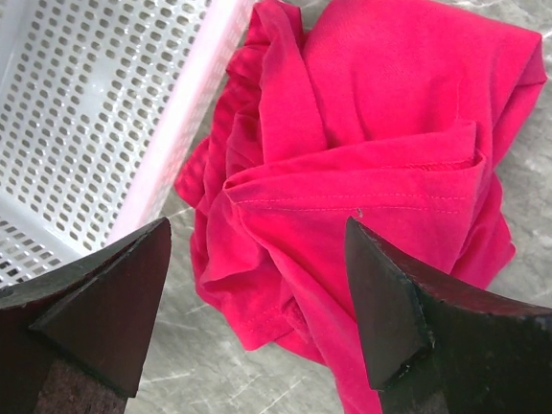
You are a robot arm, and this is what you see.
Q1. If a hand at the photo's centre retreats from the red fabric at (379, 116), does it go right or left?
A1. Left.

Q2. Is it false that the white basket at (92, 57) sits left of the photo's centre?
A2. No.

